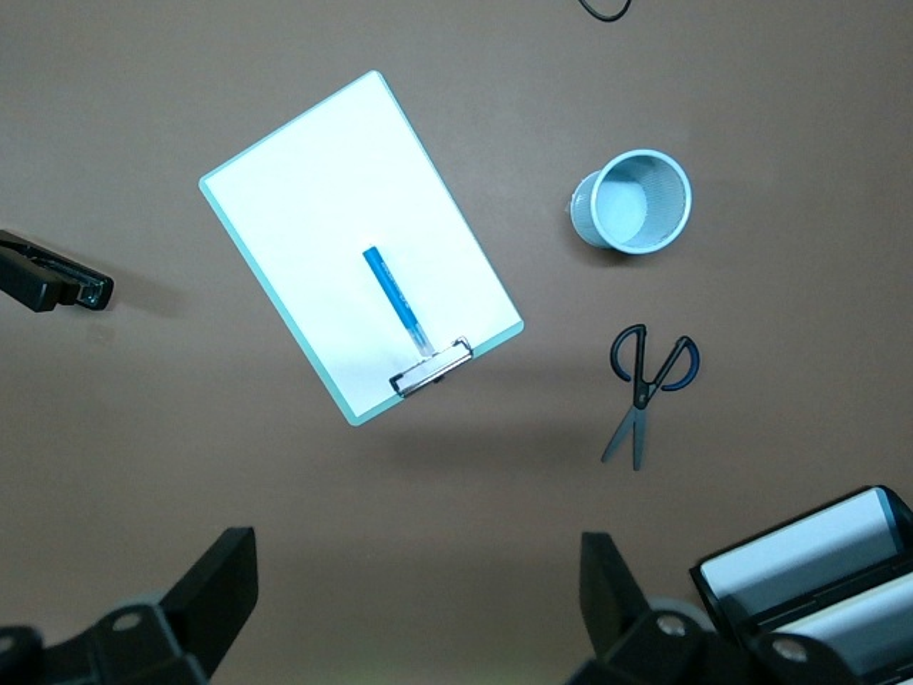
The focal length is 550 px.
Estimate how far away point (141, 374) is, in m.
0.606
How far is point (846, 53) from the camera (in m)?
0.559
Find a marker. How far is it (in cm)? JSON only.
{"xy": [397, 300], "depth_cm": 57.8}
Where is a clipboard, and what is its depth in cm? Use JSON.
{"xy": [357, 241], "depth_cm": 58.4}
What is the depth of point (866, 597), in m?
0.517
